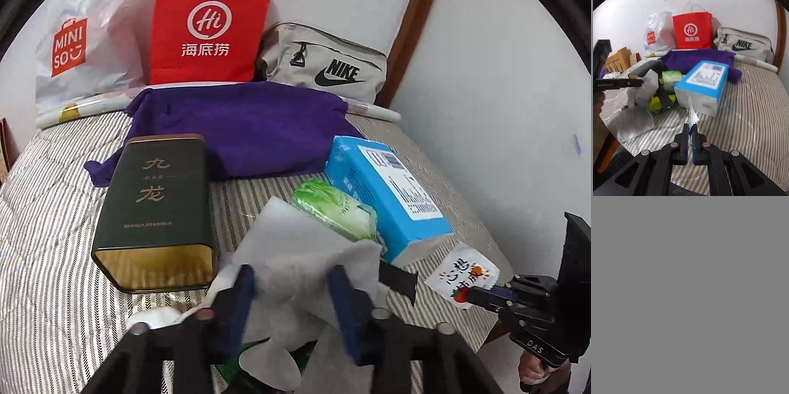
(1) The striped bed near column 756, row 105 vs the point at column 624, row 73: is the first one nearer the camera?
Solution: Yes.
(2) Given 7 cm, is the point at column 751, row 126 nearer the camera than that?
Solution: No.
(3) From where the camera stands, is the point at column 630, row 137 or the point at column 614, row 102 closer? Use a full sentence.
Solution: Between the point at column 630, row 137 and the point at column 614, row 102, the one closer to the camera is the point at column 630, row 137.
(4) How far does the point at column 665, row 42 lie from the point of view of this shot? Use a full sentence.
Solution: Measured from the camera, the point at column 665, row 42 is 52.4 cm away.
(5) does the point at column 648, row 153 exceed 2 cm in distance from the camera
Solution: Yes.
(6) For this image, is the point at column 668, row 113 less than 10 cm away from the camera?
Solution: No.
(7) Give the 3D distance separating the point at column 665, row 42 and the striped bed near column 756, row 105. Use a full sentence.
Solution: The point at column 665, row 42 and the striped bed near column 756, row 105 are 61.2 cm apart.
(8) Please compute the straight-line distance between the point at column 630, row 137 and the point at column 751, row 126. Use a full sentence.
Solution: The distance from the point at column 630, row 137 to the point at column 751, row 126 is 26.9 cm.
